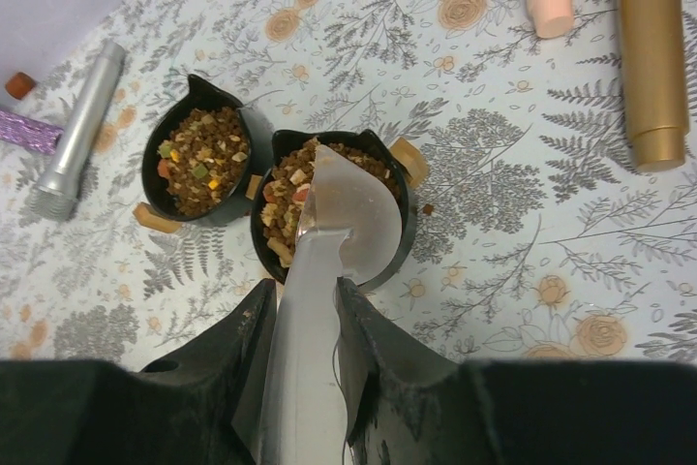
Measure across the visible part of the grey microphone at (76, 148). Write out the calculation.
True span ≈ 23.2 cm
Opposite edges: (43, 217), (124, 52)
Span in the image = √((124 - 43)² + (217 - 52)²) = 184 px
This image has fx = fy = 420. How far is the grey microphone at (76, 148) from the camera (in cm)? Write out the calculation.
Distance from the camera = focal length × true span / span in the image = 420 × 23.2 / 184 = 53.0 cm
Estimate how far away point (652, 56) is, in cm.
27.0
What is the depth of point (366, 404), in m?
0.071
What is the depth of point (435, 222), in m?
0.334
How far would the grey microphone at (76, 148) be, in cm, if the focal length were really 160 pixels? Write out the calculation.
Distance from the camera = focal length × true span / span in the image = 160 × 23.2 / 184 = 20.2 cm
